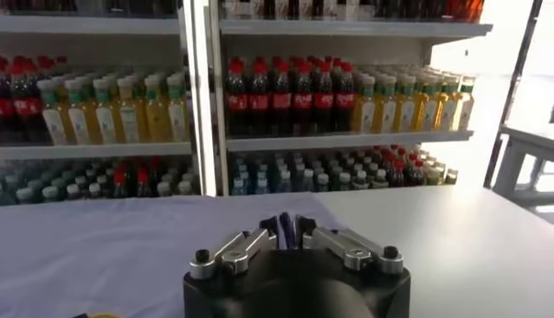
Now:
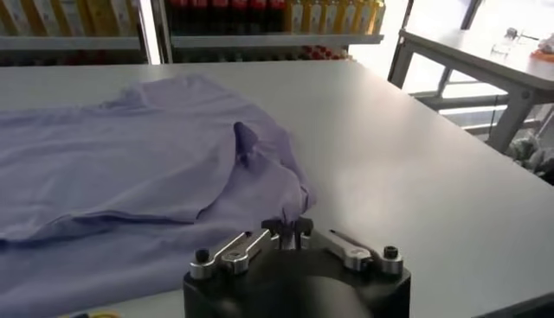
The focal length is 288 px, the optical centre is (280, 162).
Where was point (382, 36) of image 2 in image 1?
[471, 132]
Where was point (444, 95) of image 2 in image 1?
[538, 188]
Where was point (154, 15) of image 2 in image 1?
[212, 120]
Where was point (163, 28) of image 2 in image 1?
[219, 132]
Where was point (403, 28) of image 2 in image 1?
[504, 124]
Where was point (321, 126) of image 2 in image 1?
out of view
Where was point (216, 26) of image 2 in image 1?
[276, 127]
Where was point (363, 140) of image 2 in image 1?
out of view
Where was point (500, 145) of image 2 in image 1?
out of view
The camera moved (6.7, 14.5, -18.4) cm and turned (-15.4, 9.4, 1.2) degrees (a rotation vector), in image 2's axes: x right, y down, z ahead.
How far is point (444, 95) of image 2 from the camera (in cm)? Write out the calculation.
In image 1: (538, 188)
Lens distortion: small
With the camera's turn undone = (538, 188) rotated by (15.4, -9.4, -1.2) degrees = (466, 107)
Shift in x = 466 - 444 = 22 px
Pixels from centre = 466 - 280 = 186 px
Depth = (focal length * move right - pixels from centre * move ahead) / shift = (288 * 6.7 - 186 * (-18.4)) / 22 = (1929.6 - (-3422.4)) / 22 = 5352 / 22 = 243.3 cm
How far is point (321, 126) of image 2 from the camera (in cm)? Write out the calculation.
In image 1: out of view, so can't triangulate
Depth ≈ 42.4 cm
